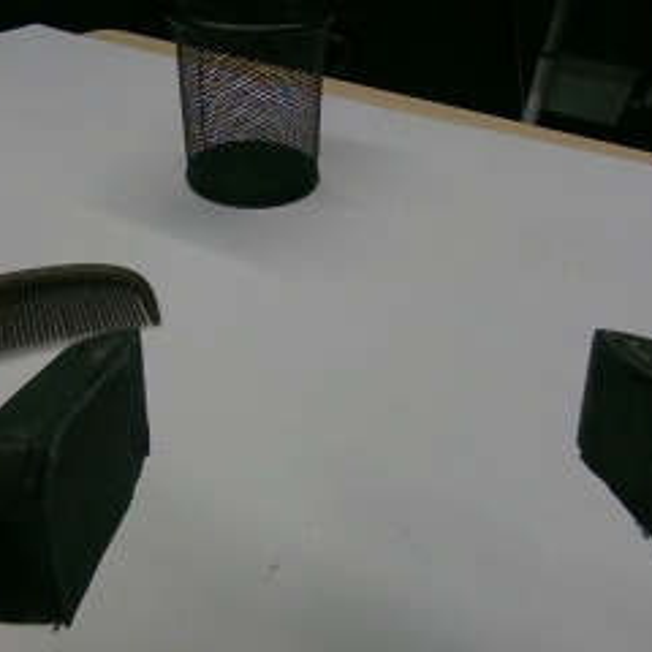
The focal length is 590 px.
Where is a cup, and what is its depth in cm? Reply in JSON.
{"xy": [251, 42], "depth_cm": 28.5}
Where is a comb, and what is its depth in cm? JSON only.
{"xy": [23, 308], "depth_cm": 25.3}
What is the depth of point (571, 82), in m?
1.557
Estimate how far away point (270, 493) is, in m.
0.200
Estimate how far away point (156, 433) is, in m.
0.217
